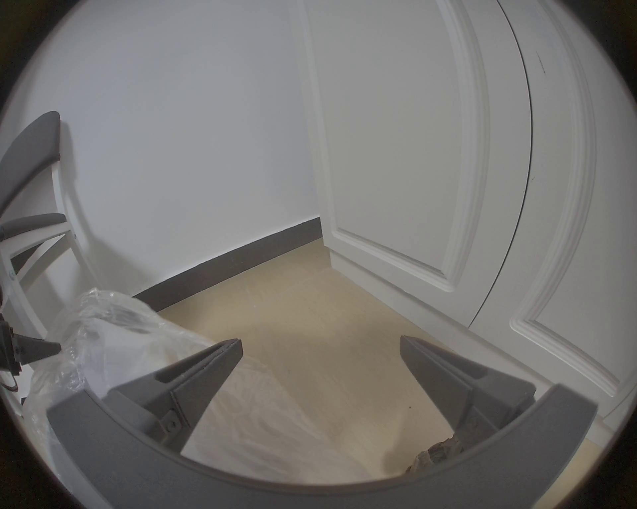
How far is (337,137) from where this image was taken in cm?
28.6

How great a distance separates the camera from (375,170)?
0.840ft

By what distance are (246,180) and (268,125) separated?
195 mm

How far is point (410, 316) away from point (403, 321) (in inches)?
0.86

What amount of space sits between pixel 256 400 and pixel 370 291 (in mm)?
349

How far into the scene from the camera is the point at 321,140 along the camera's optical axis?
0.32 m

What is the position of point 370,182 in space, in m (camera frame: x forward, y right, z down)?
(0.276, 0.090, -0.126)

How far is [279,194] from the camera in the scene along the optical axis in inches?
23.02

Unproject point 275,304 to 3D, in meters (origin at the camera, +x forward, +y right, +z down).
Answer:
(0.447, -0.115, 0.133)

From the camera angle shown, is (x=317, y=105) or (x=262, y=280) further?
(x=262, y=280)

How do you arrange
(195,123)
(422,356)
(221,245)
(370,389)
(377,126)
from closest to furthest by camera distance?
(422,356) < (377,126) < (370,389) < (195,123) < (221,245)

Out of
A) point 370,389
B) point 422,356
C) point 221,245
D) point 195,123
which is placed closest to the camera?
point 422,356

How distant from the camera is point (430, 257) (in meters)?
0.23

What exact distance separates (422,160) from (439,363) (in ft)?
0.75

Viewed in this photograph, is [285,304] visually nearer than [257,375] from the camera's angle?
No

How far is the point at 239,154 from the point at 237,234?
0.26 meters

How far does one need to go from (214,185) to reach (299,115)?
0.38m

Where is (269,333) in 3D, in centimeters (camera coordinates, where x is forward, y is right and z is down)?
(36.8, -11.3, 18.0)

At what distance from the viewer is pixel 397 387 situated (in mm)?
230

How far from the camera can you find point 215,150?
1.351 feet

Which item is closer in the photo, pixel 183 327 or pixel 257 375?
pixel 257 375

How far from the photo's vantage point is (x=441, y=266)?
0.22m

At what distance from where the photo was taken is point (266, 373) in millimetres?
283
